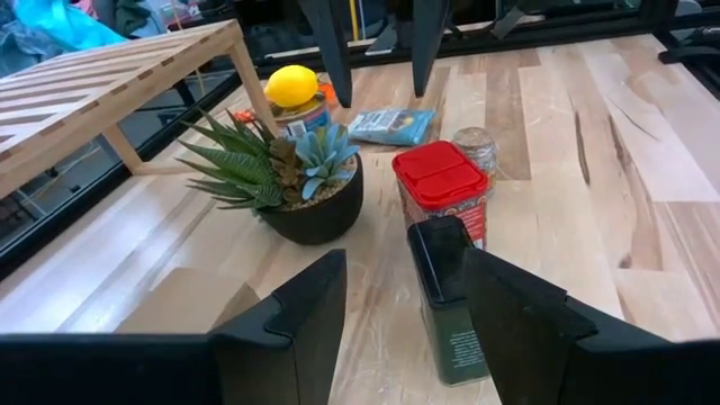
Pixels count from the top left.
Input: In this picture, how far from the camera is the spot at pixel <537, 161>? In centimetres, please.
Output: 36.6 cm.
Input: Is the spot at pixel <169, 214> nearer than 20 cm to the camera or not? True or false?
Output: False.
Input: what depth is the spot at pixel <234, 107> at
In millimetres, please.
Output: 689 mm.
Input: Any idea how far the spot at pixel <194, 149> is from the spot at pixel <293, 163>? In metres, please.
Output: 0.075 m.
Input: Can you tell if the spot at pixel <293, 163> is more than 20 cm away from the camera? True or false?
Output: True.
